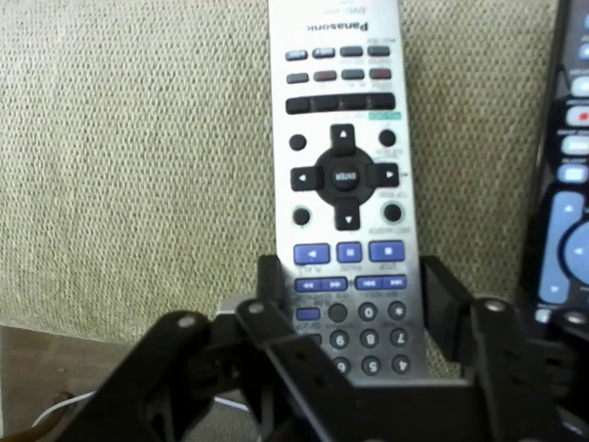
Given pixel 524,366 and the silver-topped remote @ 345,203, return the one closer to the camera.
=> Pixel 524,366 sits closer.
distance from camera to pixel 3,313? Roughly is fine.
=> Looks like 275mm.
Ranking pixel 134,175 and pixel 305,39 by distance from the camera, which comes out farther?
=> Pixel 134,175 is farther.
Please tell me the depth of pixel 451,325 as seen from the camera. Roughly is fine.
=> The depth is 137mm.
